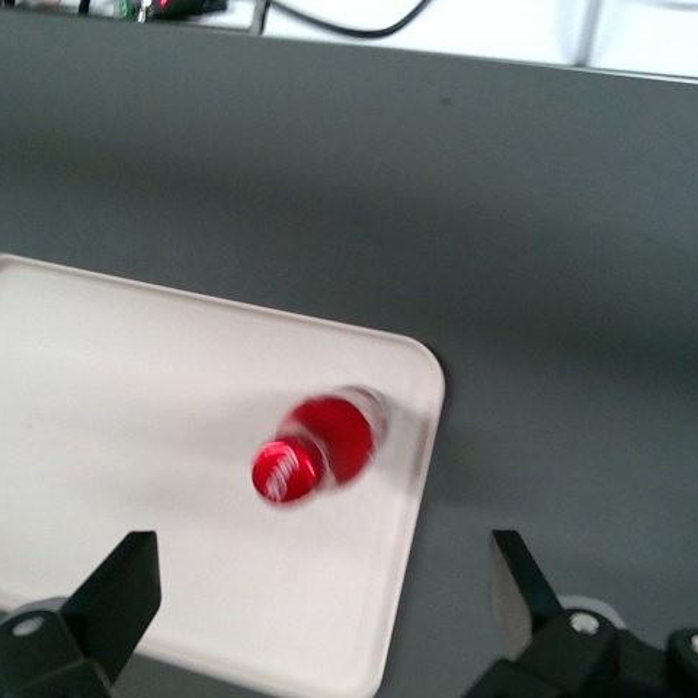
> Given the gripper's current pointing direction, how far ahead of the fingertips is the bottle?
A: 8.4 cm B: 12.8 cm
B
